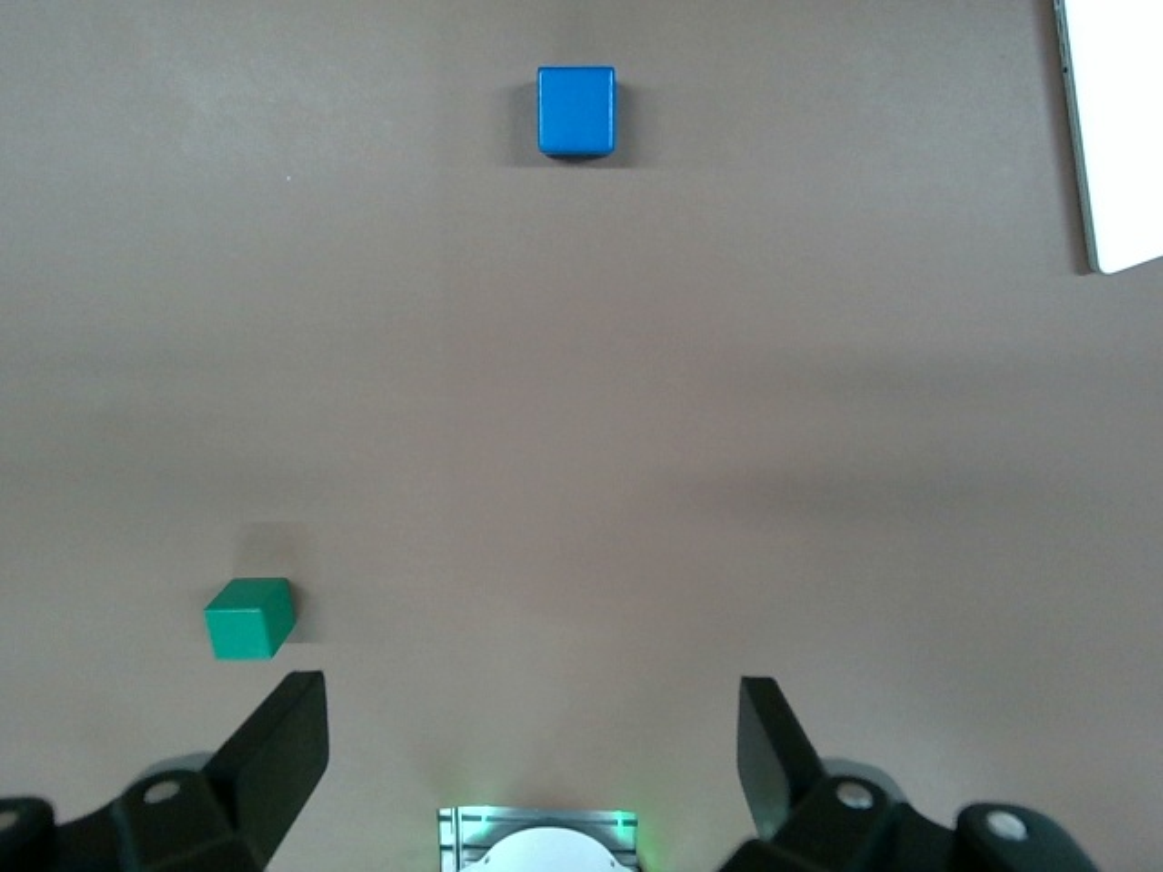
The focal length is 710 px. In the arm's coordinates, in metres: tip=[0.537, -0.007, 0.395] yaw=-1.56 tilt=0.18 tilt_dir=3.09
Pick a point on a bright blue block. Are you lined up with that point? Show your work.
Bright blue block: at (575, 95)
Where the gripper would land: (571, 366)
Error right in the picture ≈ 0.006 m
Error up in the picture ≈ 0.184 m
Picture right, in the arm's axes = (cos(yaw), sin(yaw)) = (cos(-1.56), sin(-1.56)) = (0.011, -1.000)
Picture up, in the arm's axes = (-sin(yaw), cos(yaw)) = (1.000, 0.011)
Move = error right × picture right + error up × picture up = 0.006 × (0.011, -1.000) + 0.184 × (1.000, 0.011) = (0.184, -0.004) m
Goal = tip + move = (0.537, -0.007) + (0.184, -0.004) = (0.721, -0.011) m
Distance to move = √(0.184² + (-0.004)²) = 0.184 m
Lined up (within 0.02 m)? 0.184 ≥ 0.02, so no
